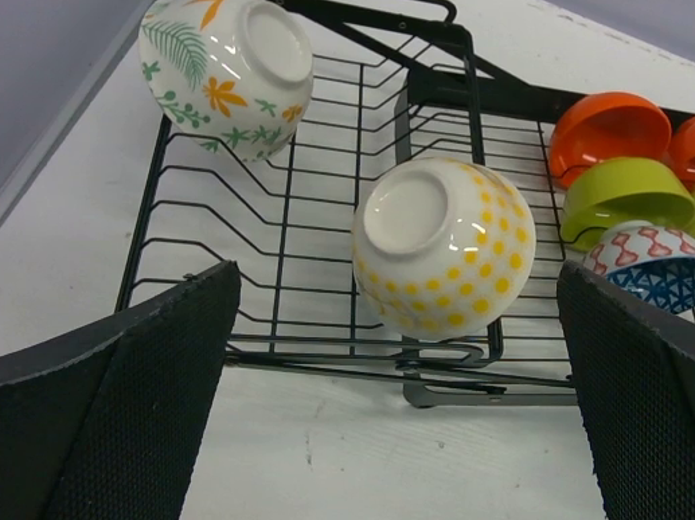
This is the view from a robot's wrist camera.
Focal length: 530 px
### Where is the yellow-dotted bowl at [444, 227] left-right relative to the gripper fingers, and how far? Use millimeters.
20 millimeters right

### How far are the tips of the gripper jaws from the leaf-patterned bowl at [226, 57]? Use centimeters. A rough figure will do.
19 centimeters

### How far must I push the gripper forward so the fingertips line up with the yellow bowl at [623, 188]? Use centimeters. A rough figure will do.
21 centimeters

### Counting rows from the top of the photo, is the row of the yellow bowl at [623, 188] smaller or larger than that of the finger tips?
Smaller

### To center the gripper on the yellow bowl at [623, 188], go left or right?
Right

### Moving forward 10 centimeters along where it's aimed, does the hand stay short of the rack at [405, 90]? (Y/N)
Y

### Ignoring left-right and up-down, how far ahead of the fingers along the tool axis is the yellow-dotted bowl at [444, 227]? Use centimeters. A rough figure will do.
8 centimeters

